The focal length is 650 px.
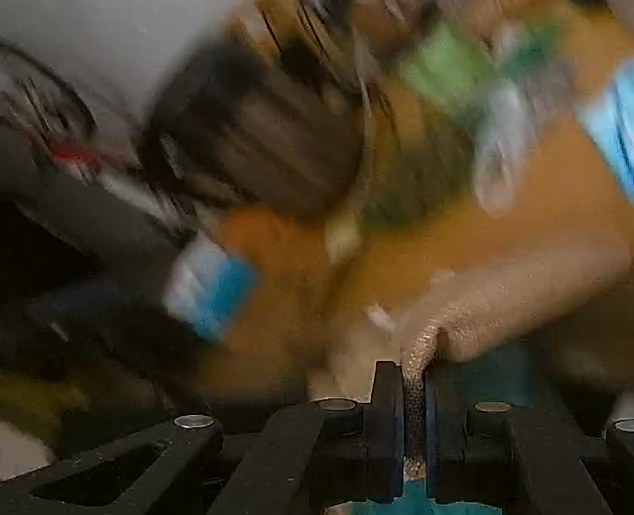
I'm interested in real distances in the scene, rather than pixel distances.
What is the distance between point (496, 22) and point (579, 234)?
1.134ft

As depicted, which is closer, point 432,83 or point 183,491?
point 183,491

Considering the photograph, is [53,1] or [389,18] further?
[53,1]

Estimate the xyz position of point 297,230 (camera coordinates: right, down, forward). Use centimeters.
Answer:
(-2.6, -3.6, 86.4)

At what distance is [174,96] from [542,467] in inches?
27.52

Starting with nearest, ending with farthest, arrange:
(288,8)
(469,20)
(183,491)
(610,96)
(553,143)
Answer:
(183,491) → (610,96) → (553,143) → (469,20) → (288,8)

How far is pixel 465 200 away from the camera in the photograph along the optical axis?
59.3 cm

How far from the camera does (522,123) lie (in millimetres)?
554

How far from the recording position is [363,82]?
888 mm

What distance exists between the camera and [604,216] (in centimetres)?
44.3

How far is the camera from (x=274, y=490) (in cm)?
8.0

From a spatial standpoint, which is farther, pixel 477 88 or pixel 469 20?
pixel 469 20

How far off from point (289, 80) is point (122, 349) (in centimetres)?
36.8

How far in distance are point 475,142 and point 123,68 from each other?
164.3 centimetres

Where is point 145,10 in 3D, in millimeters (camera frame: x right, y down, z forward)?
(-466, -638, 1600)

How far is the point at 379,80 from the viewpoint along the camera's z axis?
89.2cm

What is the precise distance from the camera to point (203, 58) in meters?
0.709

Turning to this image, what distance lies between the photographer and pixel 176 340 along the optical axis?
63.2cm

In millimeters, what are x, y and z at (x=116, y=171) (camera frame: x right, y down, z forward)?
(-692, -283, 2160)

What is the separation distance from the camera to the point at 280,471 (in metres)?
0.086

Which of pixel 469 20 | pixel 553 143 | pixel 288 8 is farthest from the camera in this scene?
pixel 288 8

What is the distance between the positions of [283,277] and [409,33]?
348 mm

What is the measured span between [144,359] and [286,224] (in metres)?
0.340
